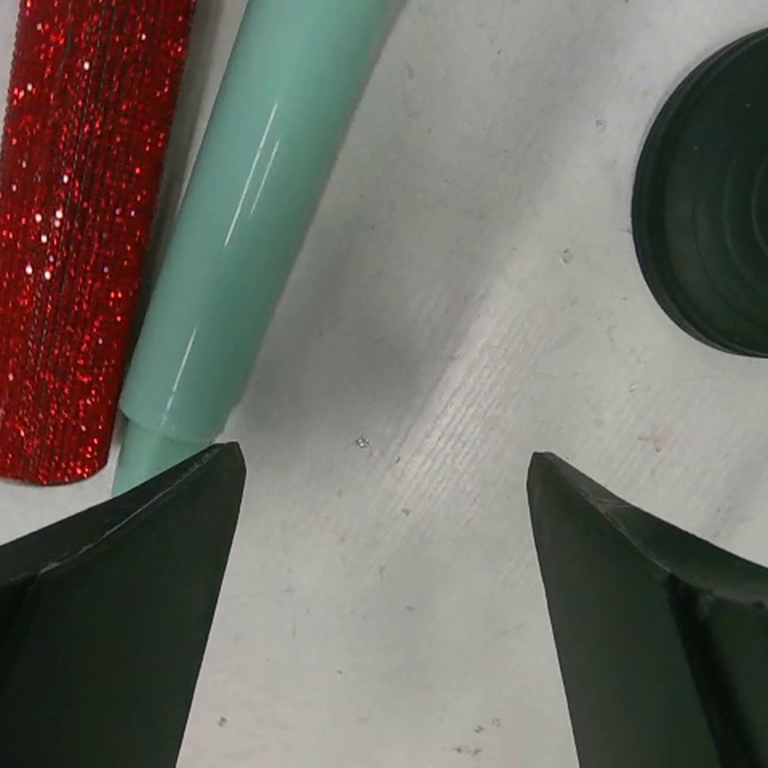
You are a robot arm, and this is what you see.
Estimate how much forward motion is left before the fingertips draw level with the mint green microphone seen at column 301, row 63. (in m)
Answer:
~0.082 metres
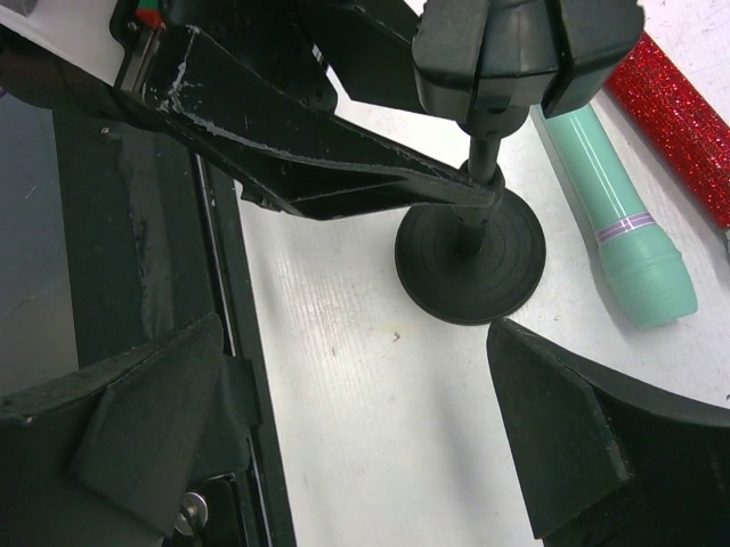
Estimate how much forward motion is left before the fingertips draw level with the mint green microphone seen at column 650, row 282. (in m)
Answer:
~0.097 metres
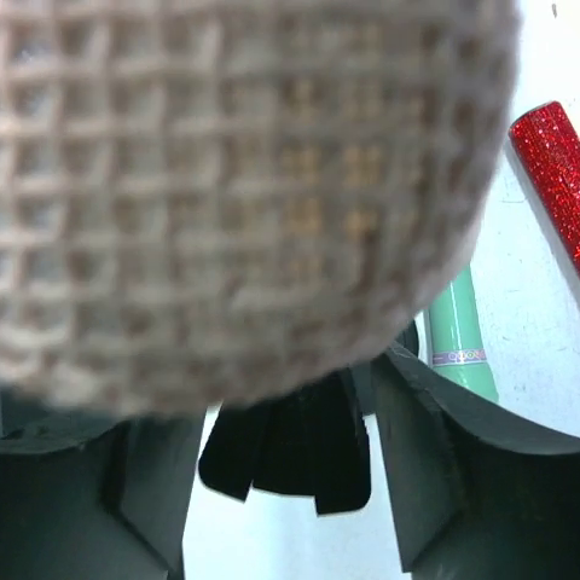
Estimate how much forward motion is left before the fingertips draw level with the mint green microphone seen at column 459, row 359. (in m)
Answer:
~0.089 metres
